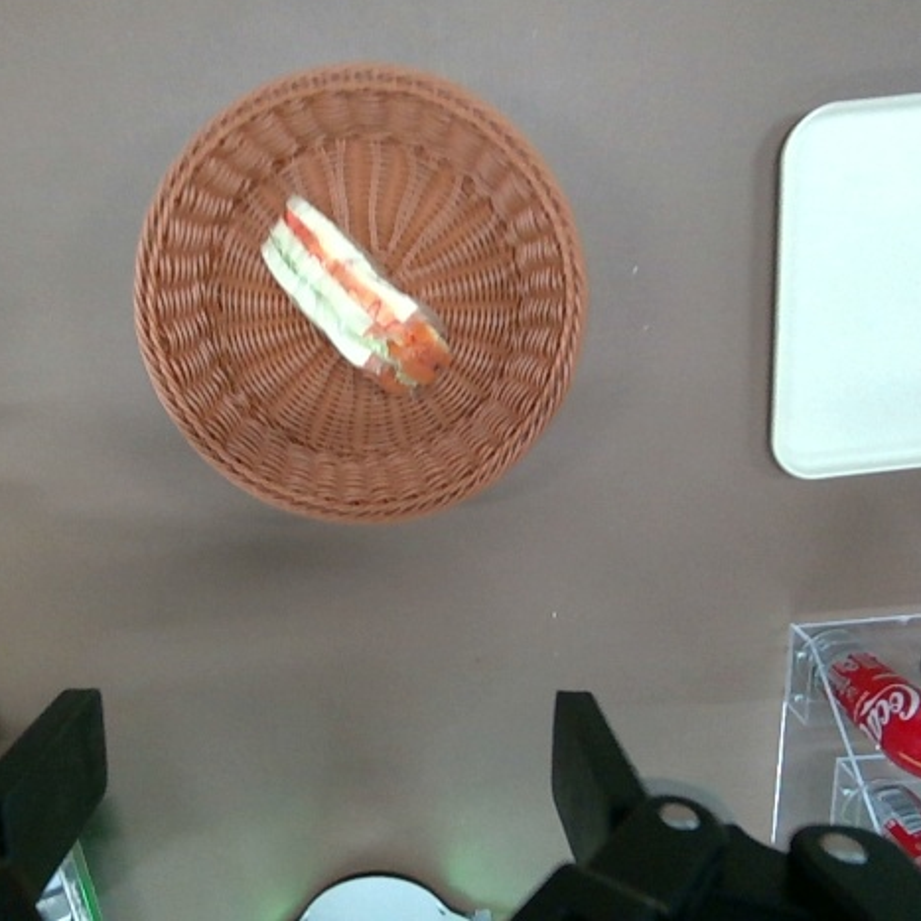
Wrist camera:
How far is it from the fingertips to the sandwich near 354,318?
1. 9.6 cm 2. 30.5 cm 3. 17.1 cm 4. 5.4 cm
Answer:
2
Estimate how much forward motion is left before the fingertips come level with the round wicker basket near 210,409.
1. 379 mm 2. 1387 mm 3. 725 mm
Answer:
1
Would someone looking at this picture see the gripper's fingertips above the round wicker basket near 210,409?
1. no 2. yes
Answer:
1
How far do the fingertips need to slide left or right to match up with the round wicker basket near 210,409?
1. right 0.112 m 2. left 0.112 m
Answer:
2
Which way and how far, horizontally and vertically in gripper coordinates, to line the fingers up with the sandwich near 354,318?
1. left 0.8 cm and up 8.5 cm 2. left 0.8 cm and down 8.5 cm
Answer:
1
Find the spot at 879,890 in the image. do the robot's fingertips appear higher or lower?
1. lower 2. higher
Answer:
2
